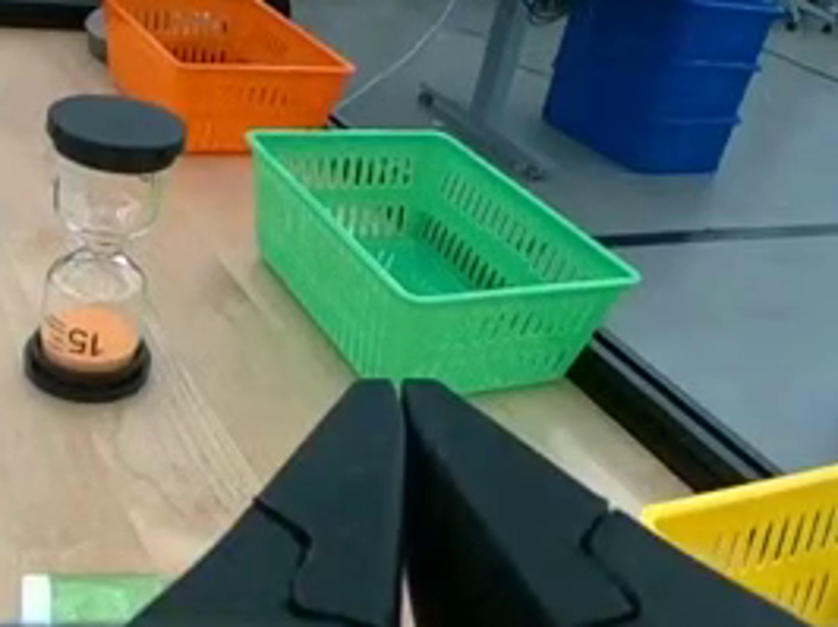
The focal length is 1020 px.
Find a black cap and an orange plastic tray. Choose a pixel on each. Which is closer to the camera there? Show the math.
Black cap: at (118, 133), depth ~ 33.6 cm
Orange plastic tray: at (174, 67), depth ~ 56.5 cm
Depths: 33.6 < 56.5
Closer: black cap
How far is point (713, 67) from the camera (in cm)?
348.7
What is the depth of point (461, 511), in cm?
7.7
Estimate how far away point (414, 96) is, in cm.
369.5
